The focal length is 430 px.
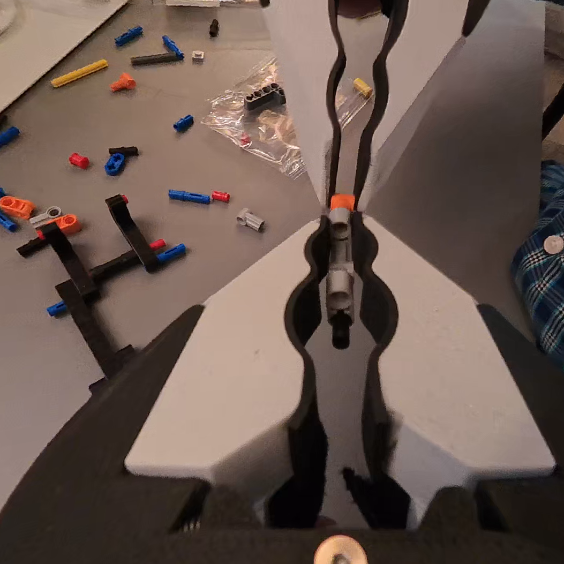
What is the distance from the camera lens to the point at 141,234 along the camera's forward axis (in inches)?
9.85

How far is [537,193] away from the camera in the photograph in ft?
0.97

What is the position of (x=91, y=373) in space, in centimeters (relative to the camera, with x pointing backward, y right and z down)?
(-22.4, -8.8, 4.2)

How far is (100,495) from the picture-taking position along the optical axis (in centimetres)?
6.5

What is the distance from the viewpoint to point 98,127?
29.6 centimetres

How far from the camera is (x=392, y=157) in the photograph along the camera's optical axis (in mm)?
139

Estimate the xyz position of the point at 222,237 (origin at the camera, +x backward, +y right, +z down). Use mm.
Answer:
(-263, -33, -28)

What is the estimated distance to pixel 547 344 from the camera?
216 millimetres

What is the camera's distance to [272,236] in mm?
266

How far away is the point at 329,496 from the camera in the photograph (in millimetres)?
202

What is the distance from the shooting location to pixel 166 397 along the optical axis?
0.08 meters

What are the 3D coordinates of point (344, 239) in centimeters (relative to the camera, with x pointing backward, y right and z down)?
(-13.5, 2.1, -1.4)
